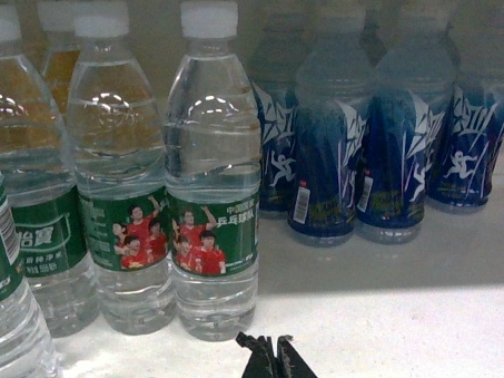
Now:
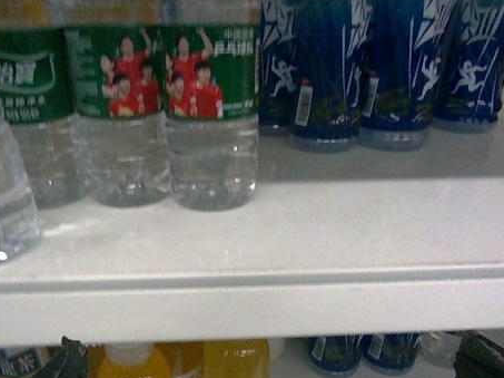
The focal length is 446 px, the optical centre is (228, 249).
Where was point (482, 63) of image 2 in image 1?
[472, 154]
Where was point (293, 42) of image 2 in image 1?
[291, 139]
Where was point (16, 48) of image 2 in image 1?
[35, 218]
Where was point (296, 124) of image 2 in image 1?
[294, 220]
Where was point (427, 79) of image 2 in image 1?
[419, 183]
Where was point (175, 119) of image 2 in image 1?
[181, 270]
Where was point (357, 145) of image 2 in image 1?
[354, 236]
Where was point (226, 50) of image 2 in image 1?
[228, 222]
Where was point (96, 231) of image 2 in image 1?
[110, 370]
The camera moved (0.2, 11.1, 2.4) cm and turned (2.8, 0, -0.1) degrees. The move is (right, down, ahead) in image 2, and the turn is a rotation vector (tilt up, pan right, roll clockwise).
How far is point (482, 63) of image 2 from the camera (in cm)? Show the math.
In image 1: (472, 154)
Lens distortion: small
Without the rotation = (472, 154) rotated by (-2.8, 0, 0.1) degrees = (470, 177)
Shift in y = 177 − 63 = 114 px
Pixels from centre = 177 − 249 = -72 px
Depth = (focal length × move down − pixels from centre × move ahead) ÷ shift = (446 × 11.1 − (-72) × 2.4) ÷ 114 = (4950.6 − (-172.8)) ÷ 114 = 5123.4 ÷ 114 = 44.9 cm
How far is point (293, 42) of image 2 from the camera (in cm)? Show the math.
In image 1: (291, 139)
Lens distortion: small
Without the rotation = (291, 139) rotated by (-2.8, 0, 0.1) degrees = (290, 162)
Shift in y = 162 − 42 = 120 px
Pixels from centre = 162 − 249 = -87 px
Depth = (focal length × move down − pixels from centre × move ahead) ÷ shift = (446 × 11.1 − (-87) × 2.4) ÷ 120 = (4950.6 − (-208.8)) ÷ 120 = 5159.4 ÷ 120 = 43.0 cm
